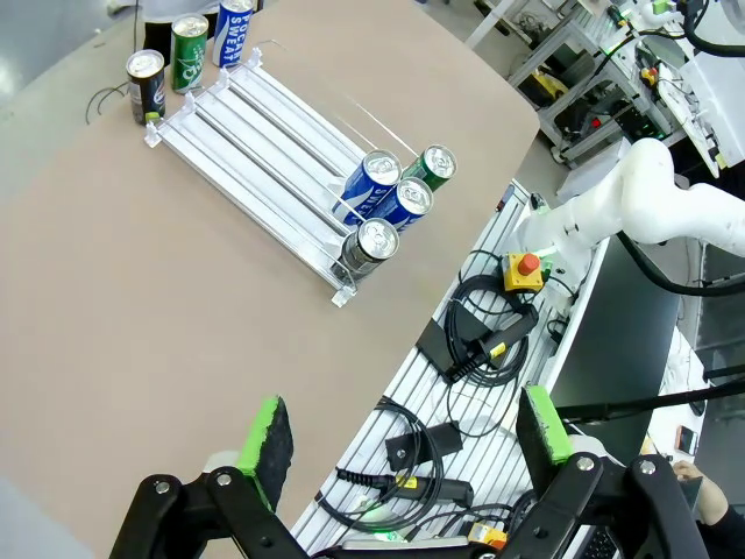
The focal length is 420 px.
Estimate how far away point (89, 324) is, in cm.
45.1
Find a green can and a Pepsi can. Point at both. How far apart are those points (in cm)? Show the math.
Green can: pixel (190, 28), depth: about 46.2 cm
Pepsi can: pixel (408, 204), depth: about 50.8 cm
Offset in the image plane: about 38.4 cm
Depth offset = 50.8 - 46.2 = 4.6 cm
Total distance = sqrt(offset in the image plane^2 + depth offset^2) = sqrt(38.4^2 + 4.6^2) = 38.7 cm
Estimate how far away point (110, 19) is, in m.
1.450
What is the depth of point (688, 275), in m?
2.869
